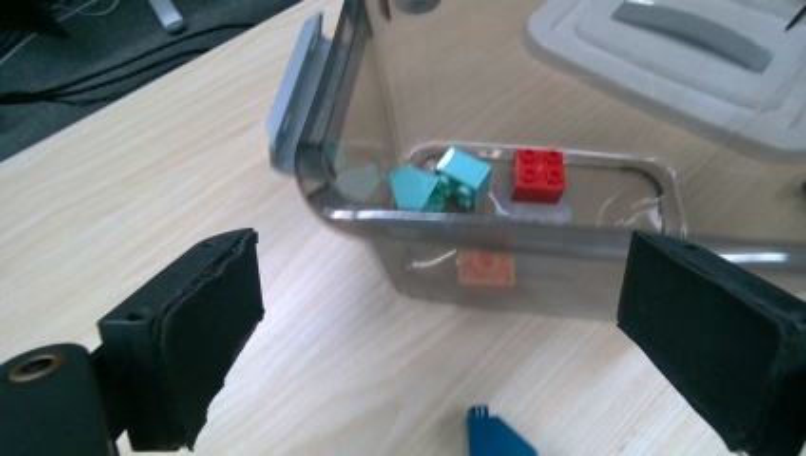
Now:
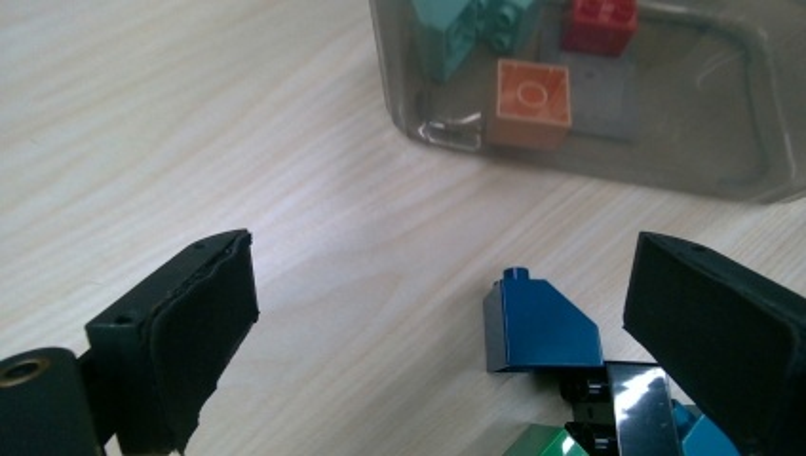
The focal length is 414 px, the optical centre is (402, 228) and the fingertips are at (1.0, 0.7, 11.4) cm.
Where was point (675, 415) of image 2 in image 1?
out of view
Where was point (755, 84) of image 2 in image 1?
[667, 213]
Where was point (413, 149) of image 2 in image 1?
[403, 298]
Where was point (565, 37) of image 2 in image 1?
[514, 192]
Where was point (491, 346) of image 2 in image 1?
out of view
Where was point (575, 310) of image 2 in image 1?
[519, 440]
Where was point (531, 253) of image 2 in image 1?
[497, 379]
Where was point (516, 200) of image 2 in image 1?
[484, 334]
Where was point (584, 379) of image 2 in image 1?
out of view
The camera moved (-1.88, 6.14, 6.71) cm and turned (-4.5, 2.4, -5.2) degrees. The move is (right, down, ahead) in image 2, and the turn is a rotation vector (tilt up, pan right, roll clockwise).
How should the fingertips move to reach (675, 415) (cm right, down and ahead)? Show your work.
Match in image 1: out of view, so can't triangulate
Estimated depth ≈ 12.9 cm
Right of the camera = (x − centre x) × depth / focal length = (675 − 402) × 12.9 / 414 = 8.5 cm
Down from the camera = (y − centre y) × depth / focal length = (415 − 228) × 12.9 / 414 = 5.8 cm
Offset = (right, down, depth) − fingertips = (8.5, 5.8, 12.9) − (1.0, 0.7, 11.4) = (7.5, 5.1, 1.5) cm
Is that point where the fingertips would close? no
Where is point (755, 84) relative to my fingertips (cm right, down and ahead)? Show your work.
Match in image 1: (667, 213)
Lens distortion: small
With the camera's turn undone = (667, 213) rotated by (4.5, -2.4, 5.2) degrees = (646, 204)
Parallax in y = 204 − 84 = 120 px
Pixels from centre = 204 − 228 = -24 px
Depth = (focal length × move down − pixels from centre × move ahead) / parallax = (414 × 6.14 − (-24) × 6.71) / 120 = (2541.96 − (-161.04)) / 120 = 2703 / 120 = 22.5 cm
Right of the camera ≈ 19.4 cm
Down from the camera ≈ -7.9 cm
Offset = (right, down, depth) − fingertips = (19.4, -7.9, 22.5) − (1.0, 0.7, 11.4) = (18.4, -8.6, 11.1) cm
Is that point where the fingertips would close? no
